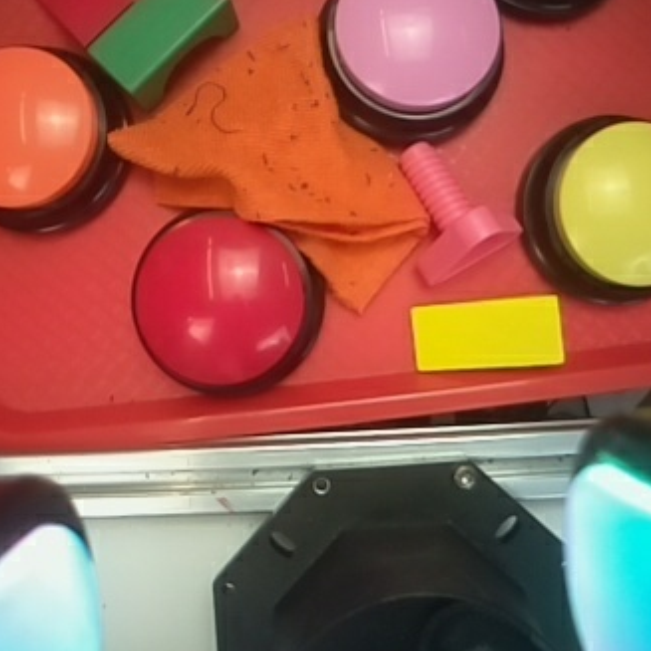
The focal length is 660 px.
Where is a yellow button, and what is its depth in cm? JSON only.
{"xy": [634, 206], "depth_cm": 27.3}
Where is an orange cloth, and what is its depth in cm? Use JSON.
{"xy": [257, 144], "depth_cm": 27.5}
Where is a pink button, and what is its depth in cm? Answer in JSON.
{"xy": [417, 16], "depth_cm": 27.2}
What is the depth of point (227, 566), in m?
0.26
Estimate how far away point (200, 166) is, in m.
0.28
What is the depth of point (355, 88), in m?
0.28
